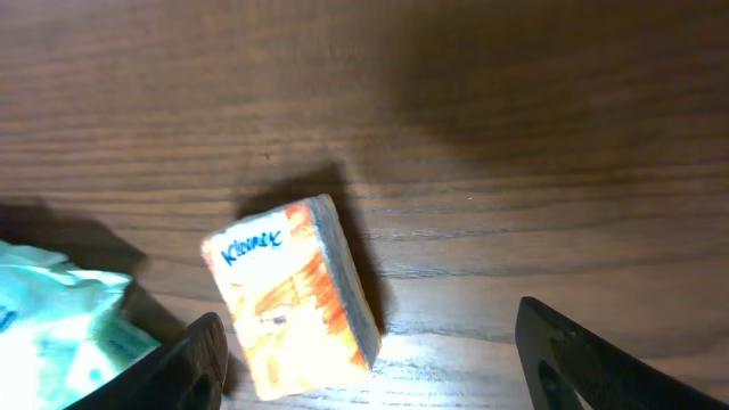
Prompt: If a curtain were drawn across the photo starting from the right edge, would the green Kleenex packet at (x=72, y=345) be hidden before the centre is?
A: no
B: yes
Response: A

Prompt: With image rows numbered from the top starting at zero, is the row number of the green Kleenex packet at (x=72, y=345) smaller than that of the crinkly orange-and-white plastic packet at (x=277, y=257)?
A: yes
B: no
Response: B

Prompt: To set a cup at the far right of the pair in the image, next to which object should it go, the green Kleenex packet at (x=72, y=345) or the crinkly orange-and-white plastic packet at (x=277, y=257)?
A: the crinkly orange-and-white plastic packet
B: the green Kleenex packet
Response: A

